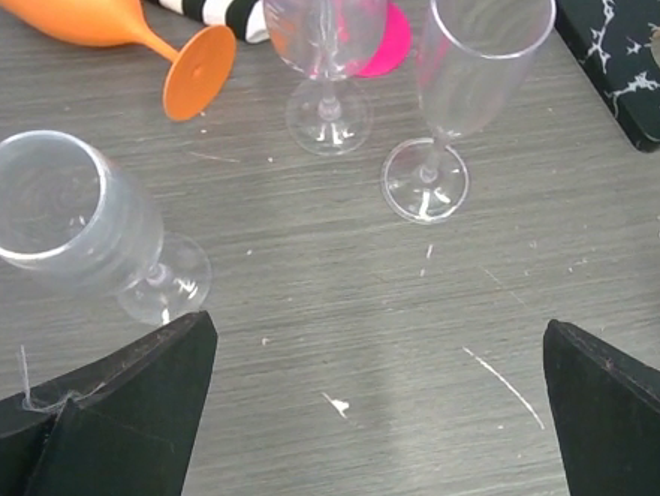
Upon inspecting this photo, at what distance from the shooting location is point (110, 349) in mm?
418

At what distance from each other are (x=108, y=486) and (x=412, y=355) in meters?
0.331

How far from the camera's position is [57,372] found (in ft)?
1.362

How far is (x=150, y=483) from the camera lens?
113 millimetres

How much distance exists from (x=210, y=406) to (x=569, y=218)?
11.65 inches

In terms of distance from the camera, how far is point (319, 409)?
1.323ft

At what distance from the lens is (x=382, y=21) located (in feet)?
1.068

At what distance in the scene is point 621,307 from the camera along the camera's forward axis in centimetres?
41.5

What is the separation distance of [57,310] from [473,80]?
32.7cm

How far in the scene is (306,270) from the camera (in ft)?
1.405

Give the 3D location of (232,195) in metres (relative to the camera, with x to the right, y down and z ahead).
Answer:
(-0.071, -0.038, 0.444)

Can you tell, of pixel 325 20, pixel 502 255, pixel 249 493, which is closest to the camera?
pixel 325 20

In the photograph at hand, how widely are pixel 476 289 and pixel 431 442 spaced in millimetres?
113

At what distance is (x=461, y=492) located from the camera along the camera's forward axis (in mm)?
387

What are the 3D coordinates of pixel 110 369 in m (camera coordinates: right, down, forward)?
(-0.039, 0.022, 0.107)

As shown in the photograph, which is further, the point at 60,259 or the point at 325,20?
the point at 325,20

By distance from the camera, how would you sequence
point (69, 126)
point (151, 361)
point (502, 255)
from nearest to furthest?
1. point (151, 361)
2. point (502, 255)
3. point (69, 126)

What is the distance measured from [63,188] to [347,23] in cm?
16.0

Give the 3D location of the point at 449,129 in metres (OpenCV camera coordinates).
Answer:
(0.064, -0.063, 0.308)

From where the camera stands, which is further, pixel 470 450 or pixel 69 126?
pixel 69 126

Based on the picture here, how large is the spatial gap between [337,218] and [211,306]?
0.361 feet

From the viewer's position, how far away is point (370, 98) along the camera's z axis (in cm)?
46.2

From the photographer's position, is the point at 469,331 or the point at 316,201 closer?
the point at 469,331
